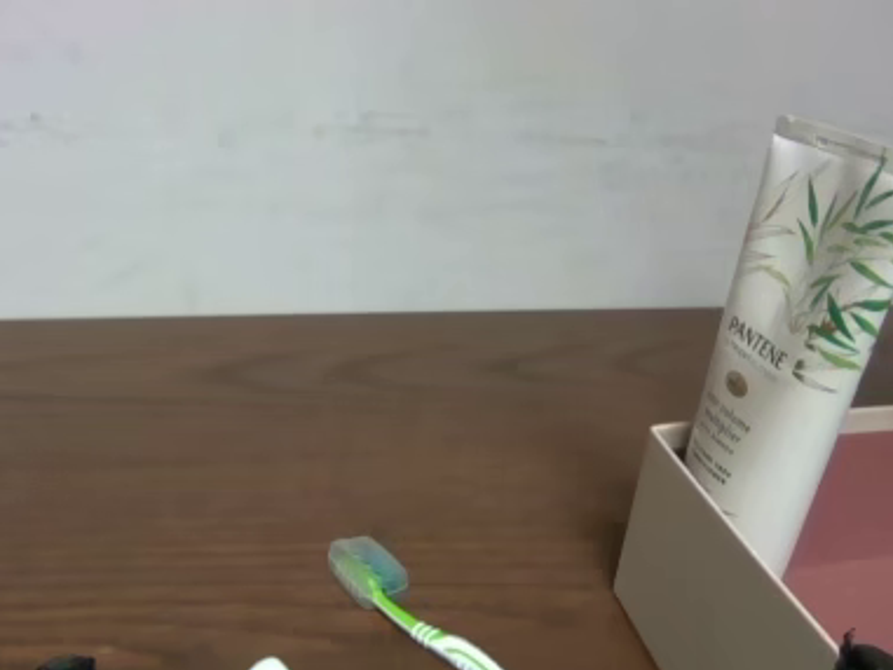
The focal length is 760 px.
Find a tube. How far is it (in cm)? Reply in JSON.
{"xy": [847, 186], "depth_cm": 22.8}
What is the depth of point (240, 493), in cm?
40.8
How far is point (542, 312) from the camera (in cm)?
64.8
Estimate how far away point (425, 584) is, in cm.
35.6
